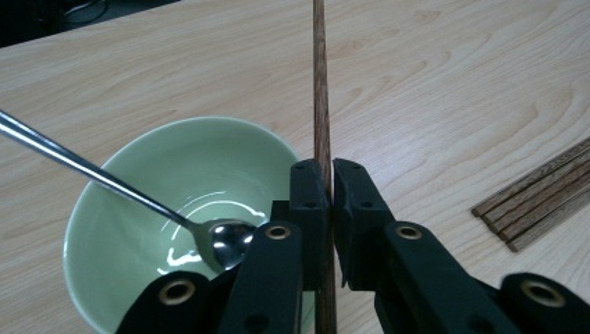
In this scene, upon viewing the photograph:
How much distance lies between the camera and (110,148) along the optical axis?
0.29 metres

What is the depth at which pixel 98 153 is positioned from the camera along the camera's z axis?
28.7cm

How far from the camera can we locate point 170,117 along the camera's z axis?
32.8 centimetres

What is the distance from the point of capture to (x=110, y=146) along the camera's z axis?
29.4 cm

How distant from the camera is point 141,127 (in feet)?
1.02

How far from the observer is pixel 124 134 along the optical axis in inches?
11.98
